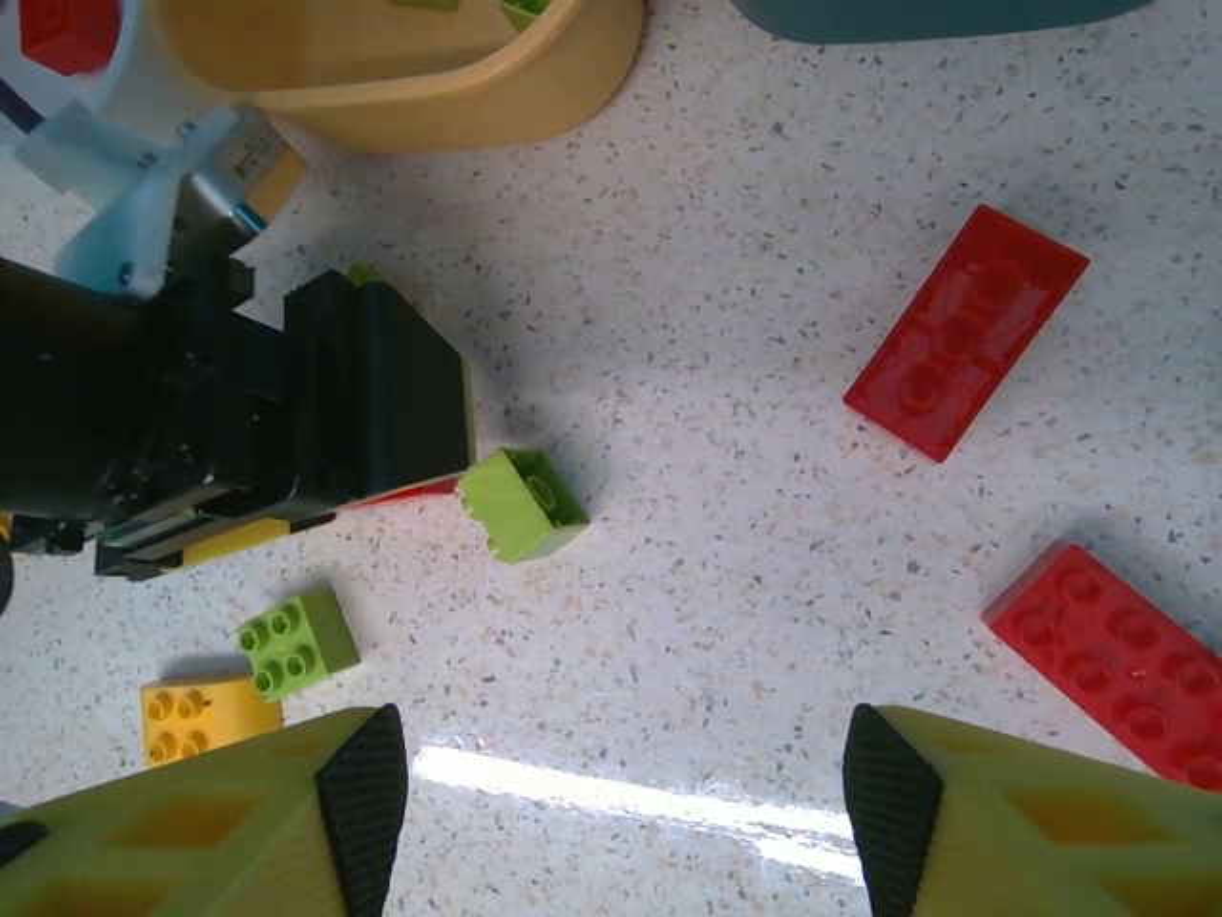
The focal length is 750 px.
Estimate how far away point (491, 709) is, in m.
0.27
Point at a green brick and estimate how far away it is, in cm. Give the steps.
Pixel: (298, 640)
Endpoints: (251, 664), (345, 621)
Span in the image = √((345 − 251)² + (664 − 621)²) = 103 px
Physical span ≈ 3.6 cm
Depth = focal length × physical span / span in the image = 750 × 3.6 / 103 = 26.2 cm
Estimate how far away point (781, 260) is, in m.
0.24
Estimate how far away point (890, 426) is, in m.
0.20
